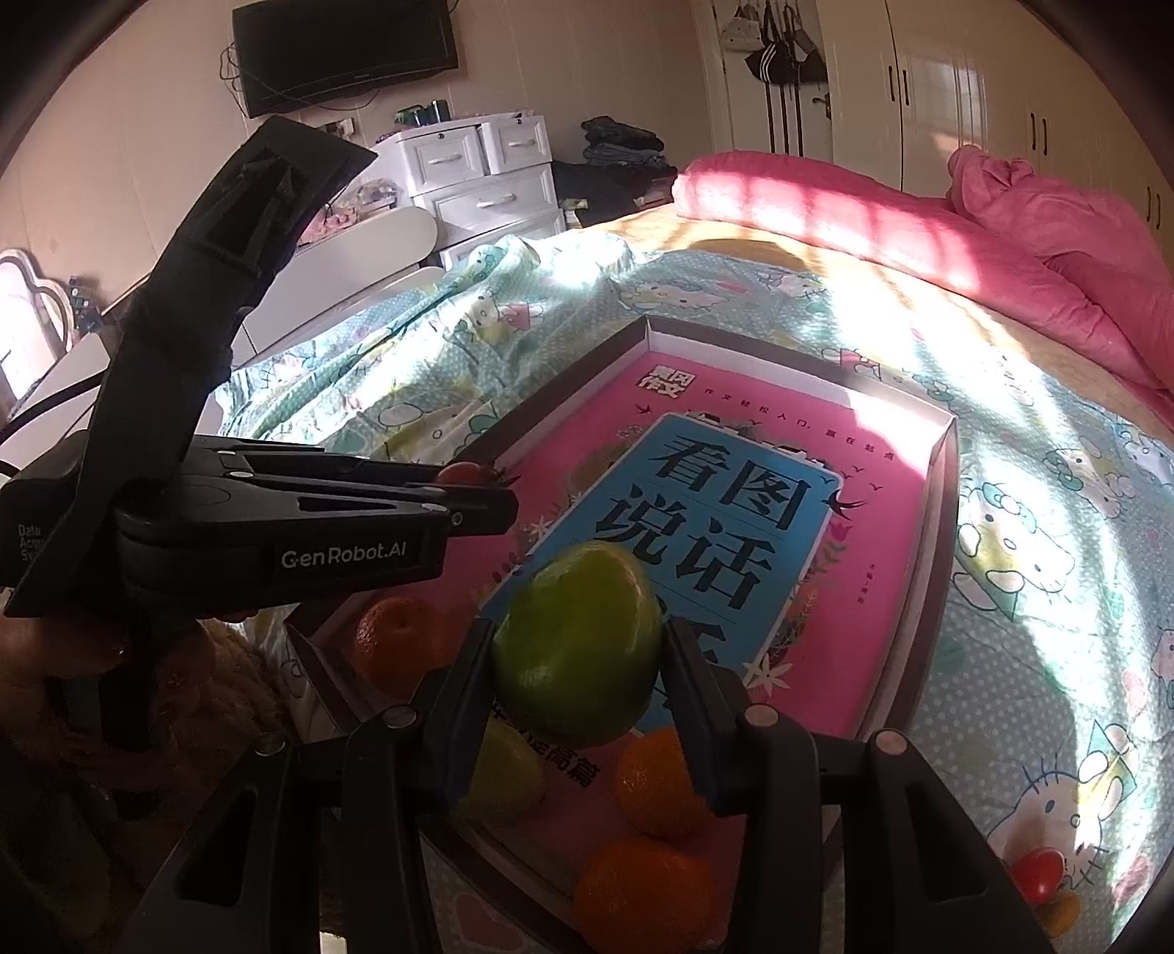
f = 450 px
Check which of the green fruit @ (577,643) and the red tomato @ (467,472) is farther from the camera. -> The red tomato is more distant.
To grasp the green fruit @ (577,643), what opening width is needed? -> About 1.5 inches across.
